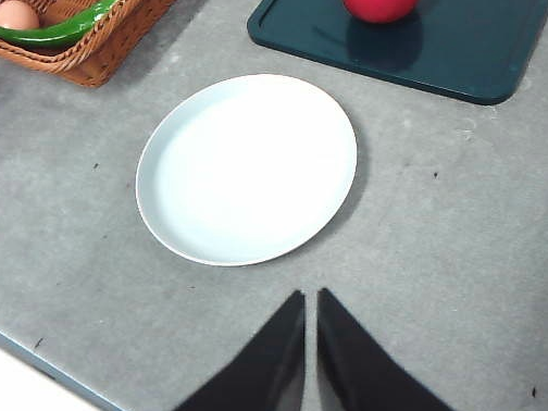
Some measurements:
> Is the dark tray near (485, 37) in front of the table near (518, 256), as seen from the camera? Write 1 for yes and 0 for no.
0
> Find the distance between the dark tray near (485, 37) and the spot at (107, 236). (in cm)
37.3 cm.
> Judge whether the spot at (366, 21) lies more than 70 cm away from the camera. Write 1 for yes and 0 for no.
0
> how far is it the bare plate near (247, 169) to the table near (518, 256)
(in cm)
22.0 cm.
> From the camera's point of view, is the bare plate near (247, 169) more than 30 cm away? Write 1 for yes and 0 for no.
1
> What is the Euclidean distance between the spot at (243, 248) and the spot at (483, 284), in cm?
17.5 cm.
